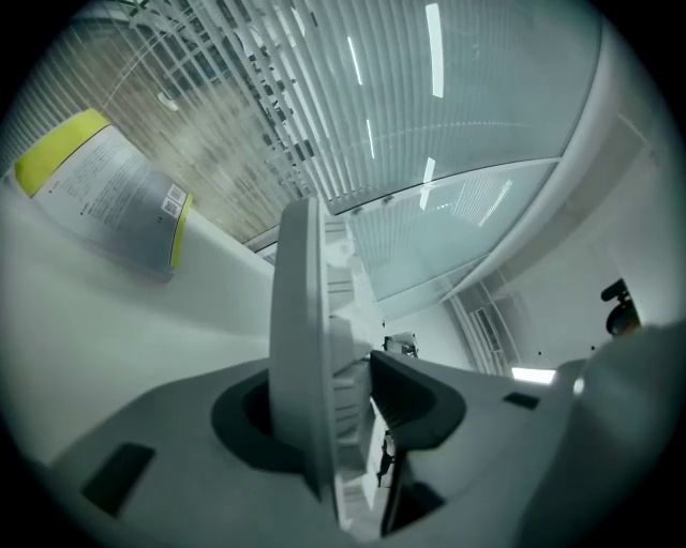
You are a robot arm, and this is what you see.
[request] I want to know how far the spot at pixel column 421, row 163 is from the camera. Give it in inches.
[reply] The spot at pixel column 421, row 163 sits about 11.9 inches away.
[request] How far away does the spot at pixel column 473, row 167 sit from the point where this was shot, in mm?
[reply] 328 millimetres or so.
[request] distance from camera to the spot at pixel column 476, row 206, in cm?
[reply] That's 46.2 centimetres.
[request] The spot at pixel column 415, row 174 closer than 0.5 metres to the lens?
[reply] Yes.
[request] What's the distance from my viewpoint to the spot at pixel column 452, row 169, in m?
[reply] Maybe 0.328 metres.
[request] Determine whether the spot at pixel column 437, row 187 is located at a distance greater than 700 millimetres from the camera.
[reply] No.
